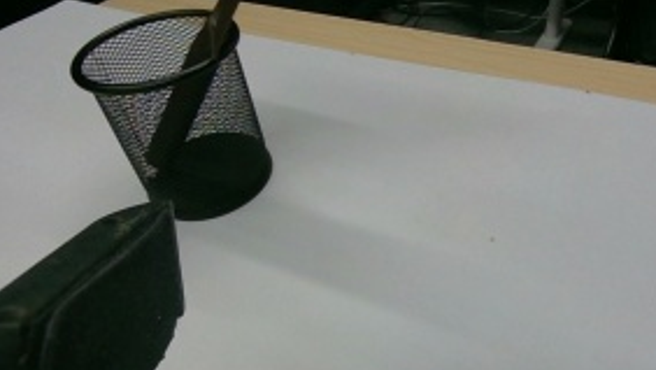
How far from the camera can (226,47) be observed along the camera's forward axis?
0.271 meters

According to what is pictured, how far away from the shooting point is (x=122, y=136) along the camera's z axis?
29.0cm

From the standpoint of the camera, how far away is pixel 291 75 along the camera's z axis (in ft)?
1.422

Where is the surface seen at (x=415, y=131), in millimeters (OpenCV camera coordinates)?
(62, -38, 354)

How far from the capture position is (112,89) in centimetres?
25.6

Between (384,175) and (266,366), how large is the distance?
0.461 ft

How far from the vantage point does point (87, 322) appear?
6.4cm

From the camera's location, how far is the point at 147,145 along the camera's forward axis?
284 millimetres

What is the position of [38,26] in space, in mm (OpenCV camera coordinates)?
(-312, -172, 580)

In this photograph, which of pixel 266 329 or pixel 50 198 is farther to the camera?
pixel 50 198

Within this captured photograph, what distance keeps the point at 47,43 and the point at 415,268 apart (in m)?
0.475

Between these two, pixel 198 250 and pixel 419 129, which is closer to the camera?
pixel 198 250

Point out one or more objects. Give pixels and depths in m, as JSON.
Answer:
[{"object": "comb handle", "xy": [217, 26], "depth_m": 0.269}, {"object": "cup", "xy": [175, 117], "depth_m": 0.270}]

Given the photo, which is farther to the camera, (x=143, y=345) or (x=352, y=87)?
(x=352, y=87)

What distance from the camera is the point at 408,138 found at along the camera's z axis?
34.9 centimetres

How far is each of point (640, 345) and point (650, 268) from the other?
1.85 inches

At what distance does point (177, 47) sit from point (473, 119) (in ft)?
0.667

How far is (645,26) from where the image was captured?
0.839 meters
